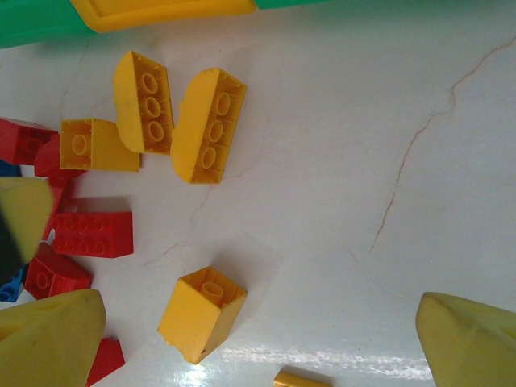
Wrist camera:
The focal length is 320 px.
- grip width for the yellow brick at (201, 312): 41 mm
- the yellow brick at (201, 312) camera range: 171 mm
